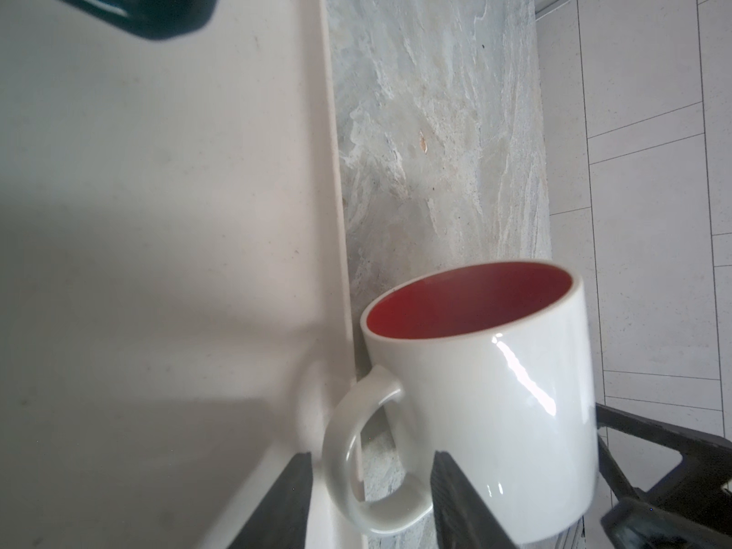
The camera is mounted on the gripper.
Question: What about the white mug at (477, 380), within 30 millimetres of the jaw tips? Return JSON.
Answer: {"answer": false}

